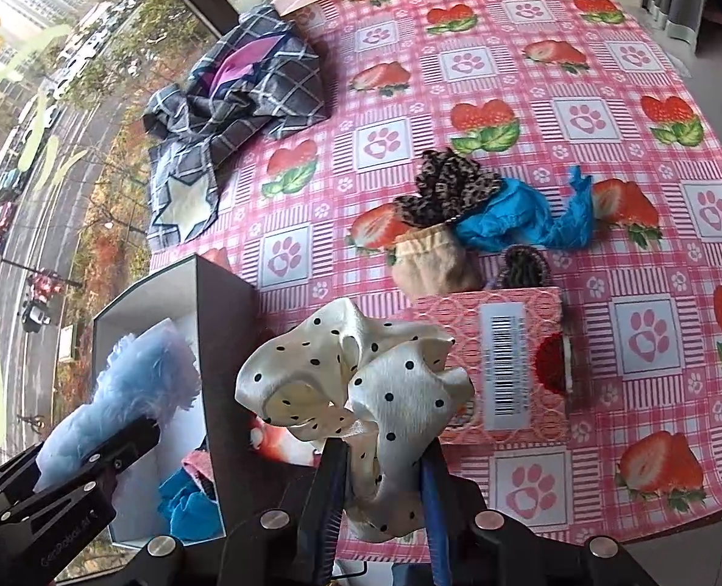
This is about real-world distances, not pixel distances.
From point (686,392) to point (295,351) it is 32.3 cm.
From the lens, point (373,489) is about 10.1 cm away.
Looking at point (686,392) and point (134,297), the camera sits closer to point (686,392).
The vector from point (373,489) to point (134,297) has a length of 39.5 cm.
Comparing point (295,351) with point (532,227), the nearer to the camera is point (295,351).
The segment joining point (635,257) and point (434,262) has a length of 19.2 cm.
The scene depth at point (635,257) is 27.6 cm.
